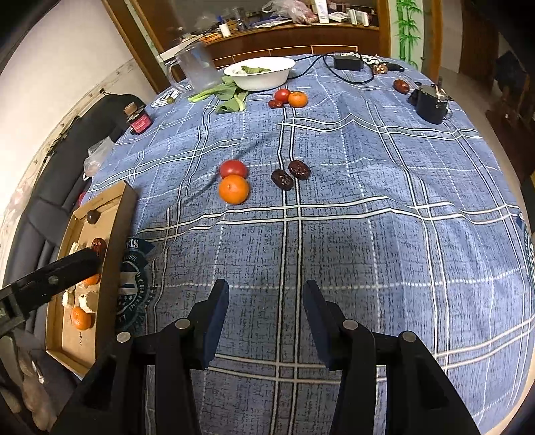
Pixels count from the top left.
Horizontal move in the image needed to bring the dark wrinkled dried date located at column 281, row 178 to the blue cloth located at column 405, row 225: right.
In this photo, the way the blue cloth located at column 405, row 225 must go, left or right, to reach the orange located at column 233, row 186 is left.
